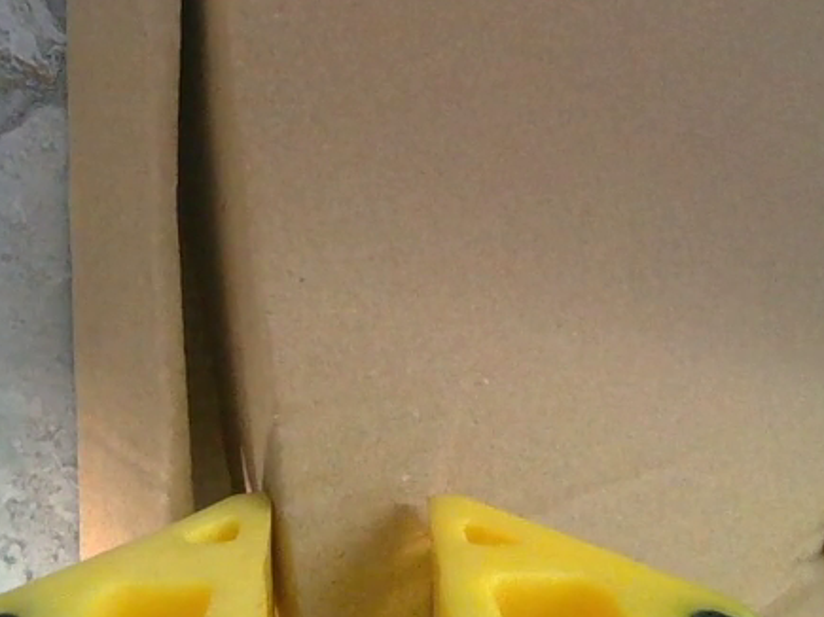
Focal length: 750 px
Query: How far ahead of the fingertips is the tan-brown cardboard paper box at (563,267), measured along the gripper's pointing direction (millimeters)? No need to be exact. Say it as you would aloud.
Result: forty-seven millimetres
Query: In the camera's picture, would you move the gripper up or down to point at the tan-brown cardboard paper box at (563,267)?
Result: up
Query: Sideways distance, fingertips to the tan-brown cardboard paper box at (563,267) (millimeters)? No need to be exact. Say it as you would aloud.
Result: thirty-seven millimetres to the right
